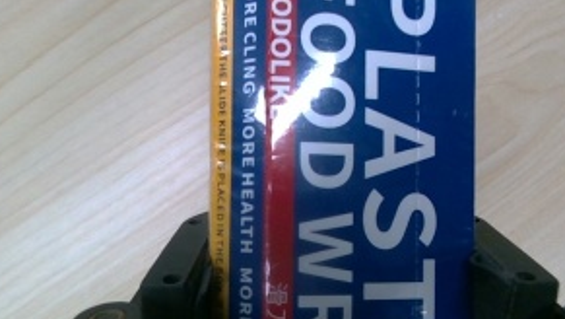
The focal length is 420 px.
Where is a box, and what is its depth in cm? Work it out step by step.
Pixel: (342, 218)
Edges: (210, 212), (472, 215)
Size in pixels = √((472 − 210)² + (215 − 212)²) = 262 px
Actual size ≈ 5.2 cm
Distance = focal length × actual size / size in pixels = 420 × 5.2 / 262 = 8.3 cm
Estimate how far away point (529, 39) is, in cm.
18.4
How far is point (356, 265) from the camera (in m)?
0.08
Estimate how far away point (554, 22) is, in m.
0.18
